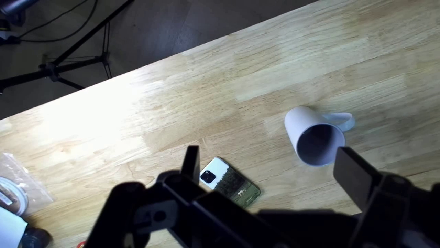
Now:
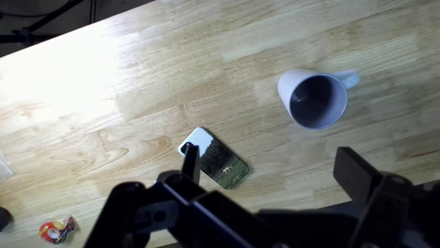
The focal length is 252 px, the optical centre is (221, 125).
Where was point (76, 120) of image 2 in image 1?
[108, 154]
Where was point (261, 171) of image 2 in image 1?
[271, 192]
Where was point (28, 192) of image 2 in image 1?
[65, 215]
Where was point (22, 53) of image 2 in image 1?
[62, 100]
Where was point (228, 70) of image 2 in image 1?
[241, 109]
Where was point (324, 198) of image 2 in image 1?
hidden
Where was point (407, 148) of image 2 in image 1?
[400, 170]
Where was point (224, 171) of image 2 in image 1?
[238, 193]
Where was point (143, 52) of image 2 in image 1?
[167, 96]
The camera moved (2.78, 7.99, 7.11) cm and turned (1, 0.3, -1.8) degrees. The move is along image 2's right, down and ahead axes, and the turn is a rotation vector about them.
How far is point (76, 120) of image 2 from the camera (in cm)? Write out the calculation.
Match in image 1: (108, 154)
Lens distortion: small
With the camera's turn undone = (108, 154) rotated by (-1, -0.3, 1.8) degrees = (105, 155)
Parallax in y = 155 - 120 = 35 px
Pixels from centre = 155 - 125 = 30 px
Depth = (focal length · move down - pixels from centre · move ahead) / parallax = (252 · 7.99 - 30 · 7.11) / 35 = (2013.48 - 213.3) / 35 = 1800.18 / 35 = 51.4 cm
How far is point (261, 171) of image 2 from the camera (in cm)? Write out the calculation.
Match in image 1: (271, 192)
Lens distortion: small
With the camera's turn undone = (271, 192) rotated by (-1, -0.3, 1.8) degrees = (268, 198)
Parallax in y = 198 - 171 = 27 px
Pixels from centre = 198 - 125 = 73 px
Depth = (focal length · move down - pixels from centre · move ahead) / parallax = (252 · 7.99 - 73 · 7.11) / 27 = (2013.48 - 519.03) / 27 = 1494.45 / 27 = 55.4 cm
